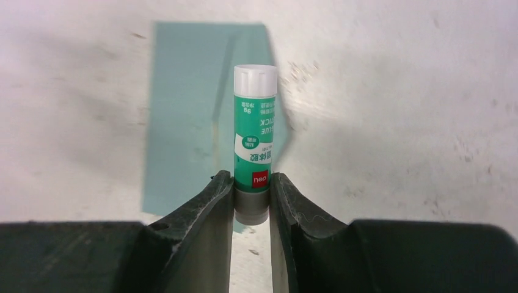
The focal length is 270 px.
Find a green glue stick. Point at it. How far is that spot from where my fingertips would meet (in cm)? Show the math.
Where the fingertips would meet: at (251, 178), depth ≈ 14.9 cm
Green glue stick: at (254, 76), depth ≈ 10.8 cm
Forward = object depth − fingertip depth = 10.8 − 14.9 = -4.1 cm
Right of the fingertips ≈ 0.2 cm
Down from the fingertips ≈ -4.6 cm
Total distance = √(forward² + right² + down²) = √((-4.1)² + 0.2² + (-4.6)²) = 6.2 cm
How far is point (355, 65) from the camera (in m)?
0.25
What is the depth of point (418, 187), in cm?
24.6
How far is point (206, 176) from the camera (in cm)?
29.1
